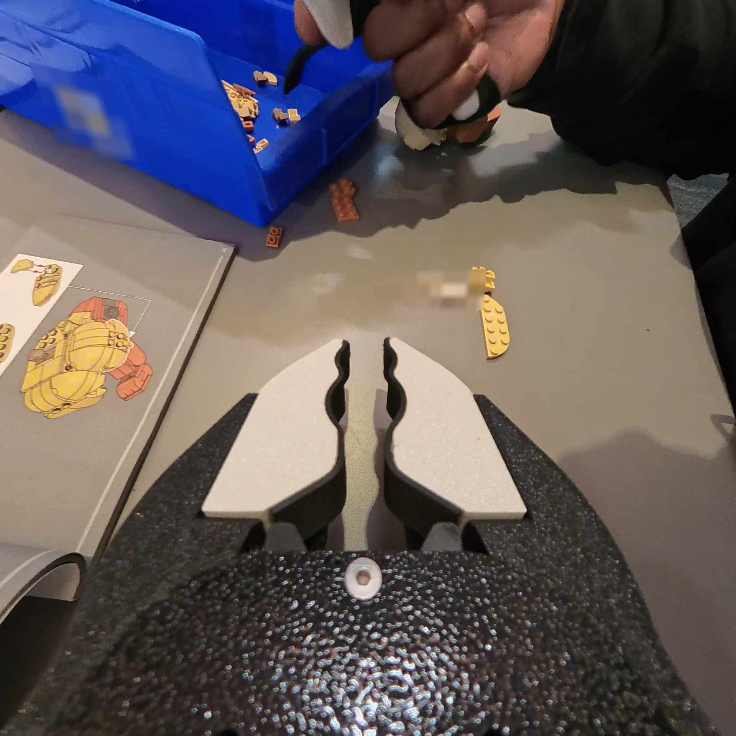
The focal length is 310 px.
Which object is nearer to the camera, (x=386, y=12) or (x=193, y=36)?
(x=193, y=36)

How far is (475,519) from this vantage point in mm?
62

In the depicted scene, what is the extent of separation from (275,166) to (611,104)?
0.851 feet

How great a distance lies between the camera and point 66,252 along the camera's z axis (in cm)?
19.2

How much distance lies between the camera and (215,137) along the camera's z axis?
164mm

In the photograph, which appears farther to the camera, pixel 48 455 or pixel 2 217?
pixel 2 217

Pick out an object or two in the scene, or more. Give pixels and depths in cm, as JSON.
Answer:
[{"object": "small brown plate", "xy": [274, 237], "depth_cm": 21.2}, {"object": "blue bin", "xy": [179, 119], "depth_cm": 16.7}, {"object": "dark sleeve", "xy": [637, 79], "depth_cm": 22.1}, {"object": "tan rounded plate", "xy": [495, 330], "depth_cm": 19.8}, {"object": "open instruction booklet", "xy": [79, 418], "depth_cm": 15.0}, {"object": "grey table", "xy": [597, 398], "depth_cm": 18.6}]

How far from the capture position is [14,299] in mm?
175

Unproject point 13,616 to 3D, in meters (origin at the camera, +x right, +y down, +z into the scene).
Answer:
(-0.135, 0.095, 0.118)

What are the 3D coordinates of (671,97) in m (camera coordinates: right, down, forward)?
(0.228, -0.204, 0.233)

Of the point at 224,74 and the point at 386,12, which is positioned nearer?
the point at 386,12

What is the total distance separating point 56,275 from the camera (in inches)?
7.27

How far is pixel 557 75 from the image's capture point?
0.212 m

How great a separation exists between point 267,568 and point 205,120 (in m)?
0.204

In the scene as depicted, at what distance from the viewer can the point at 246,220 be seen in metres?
0.219

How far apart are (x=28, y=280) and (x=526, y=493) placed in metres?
0.272

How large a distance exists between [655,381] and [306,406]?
0.741ft

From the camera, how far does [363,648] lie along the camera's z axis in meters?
0.042
